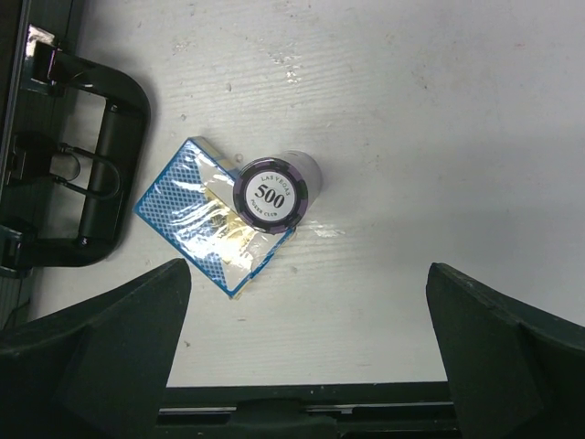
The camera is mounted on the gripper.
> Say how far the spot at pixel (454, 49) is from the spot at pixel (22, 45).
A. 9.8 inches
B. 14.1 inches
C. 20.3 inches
A.
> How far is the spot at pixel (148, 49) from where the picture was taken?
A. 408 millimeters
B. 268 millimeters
B.
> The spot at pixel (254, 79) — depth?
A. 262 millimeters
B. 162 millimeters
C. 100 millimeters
A.
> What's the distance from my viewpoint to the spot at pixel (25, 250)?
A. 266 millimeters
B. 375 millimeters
A.
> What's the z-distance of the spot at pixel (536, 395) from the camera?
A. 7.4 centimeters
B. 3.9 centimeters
A.
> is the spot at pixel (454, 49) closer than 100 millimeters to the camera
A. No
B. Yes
A.
